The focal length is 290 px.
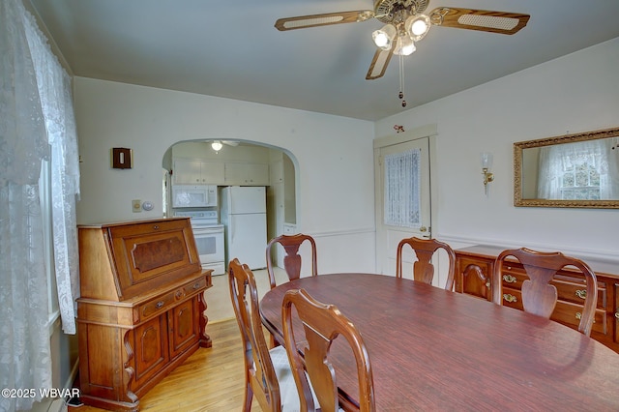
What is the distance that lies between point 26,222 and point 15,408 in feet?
2.32

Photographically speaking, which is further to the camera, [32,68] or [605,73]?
[605,73]

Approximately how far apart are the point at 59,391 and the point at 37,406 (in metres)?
0.41

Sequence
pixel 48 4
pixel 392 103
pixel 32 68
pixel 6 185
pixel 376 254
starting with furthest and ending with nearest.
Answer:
1. pixel 376 254
2. pixel 392 103
3. pixel 48 4
4. pixel 32 68
5. pixel 6 185

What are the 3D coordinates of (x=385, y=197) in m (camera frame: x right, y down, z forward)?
(1.06, -0.11, 3.99)

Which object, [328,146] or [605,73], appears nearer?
[605,73]

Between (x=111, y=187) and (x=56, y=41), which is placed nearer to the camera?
(x=56, y=41)

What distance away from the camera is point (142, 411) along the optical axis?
6.09 ft

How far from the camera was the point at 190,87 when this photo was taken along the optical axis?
279 centimetres

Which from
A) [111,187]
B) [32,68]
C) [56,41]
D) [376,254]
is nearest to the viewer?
[32,68]

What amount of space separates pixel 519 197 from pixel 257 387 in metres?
2.65

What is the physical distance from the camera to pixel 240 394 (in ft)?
6.59

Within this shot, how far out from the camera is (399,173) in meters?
3.75

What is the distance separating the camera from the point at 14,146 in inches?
40.9

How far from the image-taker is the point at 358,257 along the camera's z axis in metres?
3.99

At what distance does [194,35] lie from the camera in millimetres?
1938

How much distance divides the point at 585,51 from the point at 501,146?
867 millimetres

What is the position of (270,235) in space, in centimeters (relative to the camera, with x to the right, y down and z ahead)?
(-83, 63, 607)

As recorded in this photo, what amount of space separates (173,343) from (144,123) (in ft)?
6.59

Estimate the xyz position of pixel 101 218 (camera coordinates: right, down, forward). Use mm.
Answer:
(-1854, 108, 2543)

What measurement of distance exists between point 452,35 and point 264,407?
2505 millimetres

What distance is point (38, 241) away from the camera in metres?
1.25

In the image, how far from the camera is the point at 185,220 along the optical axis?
2604 mm
